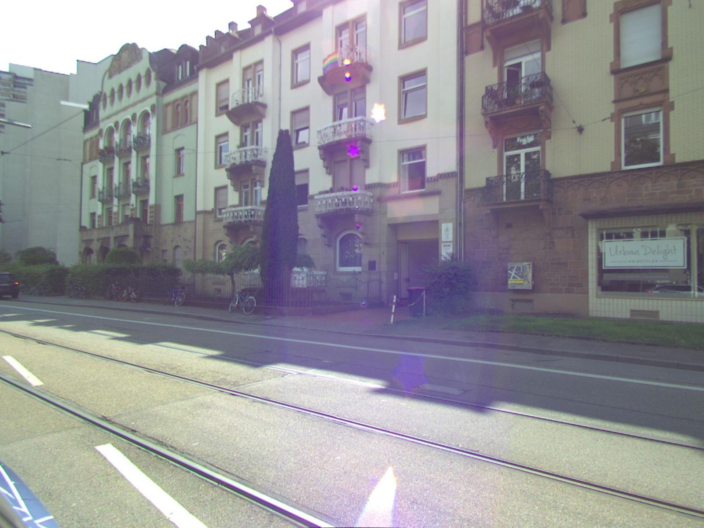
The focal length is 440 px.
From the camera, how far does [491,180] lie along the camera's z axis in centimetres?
1795

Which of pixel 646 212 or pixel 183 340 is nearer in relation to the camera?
pixel 183 340

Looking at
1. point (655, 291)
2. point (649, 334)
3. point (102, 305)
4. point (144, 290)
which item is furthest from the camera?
point (144, 290)

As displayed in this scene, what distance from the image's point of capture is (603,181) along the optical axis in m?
15.5

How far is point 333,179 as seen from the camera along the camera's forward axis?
75.2ft

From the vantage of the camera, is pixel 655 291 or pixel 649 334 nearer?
pixel 649 334

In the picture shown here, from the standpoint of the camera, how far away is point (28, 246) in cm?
5216

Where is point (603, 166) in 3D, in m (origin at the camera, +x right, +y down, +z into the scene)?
(8.92, -3.38, 15.49)

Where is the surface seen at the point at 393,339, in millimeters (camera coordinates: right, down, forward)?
(1130, 1976, 11880)

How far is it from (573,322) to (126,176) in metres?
36.9

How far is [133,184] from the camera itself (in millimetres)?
34933

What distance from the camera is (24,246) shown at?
56.6 meters

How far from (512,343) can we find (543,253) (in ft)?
24.4

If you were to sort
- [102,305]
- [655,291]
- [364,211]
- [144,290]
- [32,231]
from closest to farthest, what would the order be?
[655,291] → [364,211] → [102,305] → [144,290] → [32,231]

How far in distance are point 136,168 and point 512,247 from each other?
1216 inches

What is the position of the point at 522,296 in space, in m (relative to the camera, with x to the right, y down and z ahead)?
(6.63, 1.23, 17.04)

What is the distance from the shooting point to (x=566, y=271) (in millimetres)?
16145

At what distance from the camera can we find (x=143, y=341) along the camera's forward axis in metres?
10.3

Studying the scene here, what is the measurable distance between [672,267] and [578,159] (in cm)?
474

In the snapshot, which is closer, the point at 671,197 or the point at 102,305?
the point at 671,197

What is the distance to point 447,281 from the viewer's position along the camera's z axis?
1667 cm

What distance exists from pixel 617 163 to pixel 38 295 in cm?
3753

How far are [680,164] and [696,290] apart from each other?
3960mm
